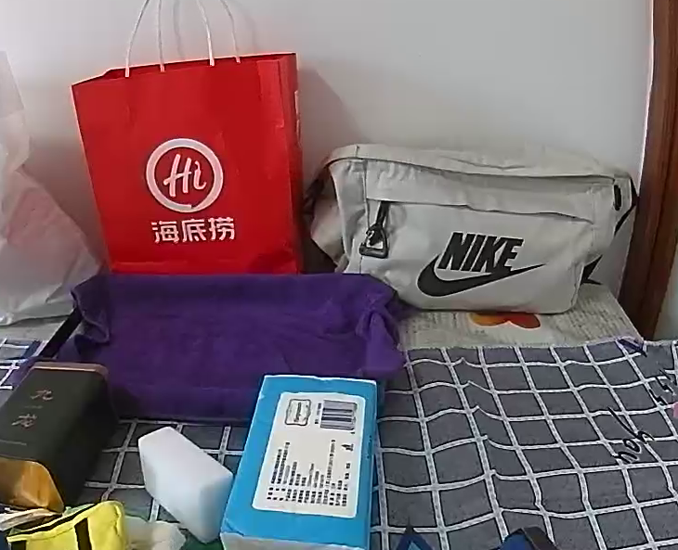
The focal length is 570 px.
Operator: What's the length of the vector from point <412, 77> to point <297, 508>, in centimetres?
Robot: 54 cm.
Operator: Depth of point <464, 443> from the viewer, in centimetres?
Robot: 45 cm.
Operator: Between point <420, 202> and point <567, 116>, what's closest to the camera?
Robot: Point <420, 202>.
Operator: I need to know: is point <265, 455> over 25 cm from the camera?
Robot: Yes.
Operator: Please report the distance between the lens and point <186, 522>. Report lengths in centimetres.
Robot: 36 cm.
